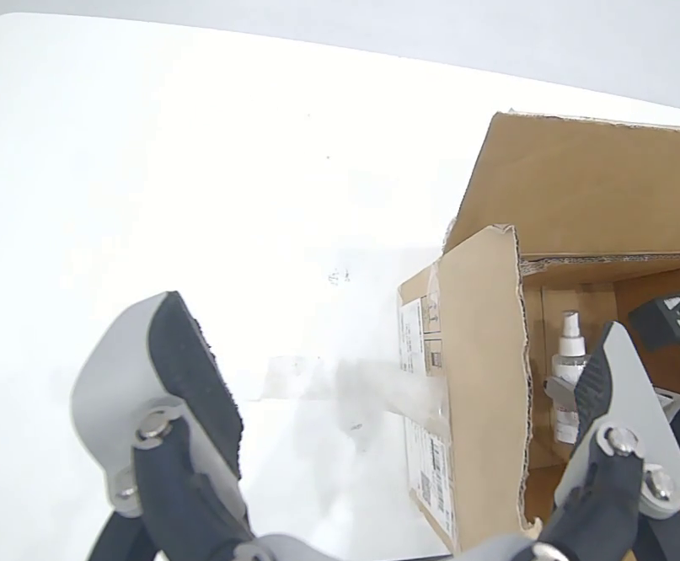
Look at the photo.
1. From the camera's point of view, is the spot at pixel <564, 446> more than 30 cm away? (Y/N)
Y
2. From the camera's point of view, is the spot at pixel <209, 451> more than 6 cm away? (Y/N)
Y
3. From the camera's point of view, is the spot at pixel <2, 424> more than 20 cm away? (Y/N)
Y
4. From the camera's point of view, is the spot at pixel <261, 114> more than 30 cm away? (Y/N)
Y
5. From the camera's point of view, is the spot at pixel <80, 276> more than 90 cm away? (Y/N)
N
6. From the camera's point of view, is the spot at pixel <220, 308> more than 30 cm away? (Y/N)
Y
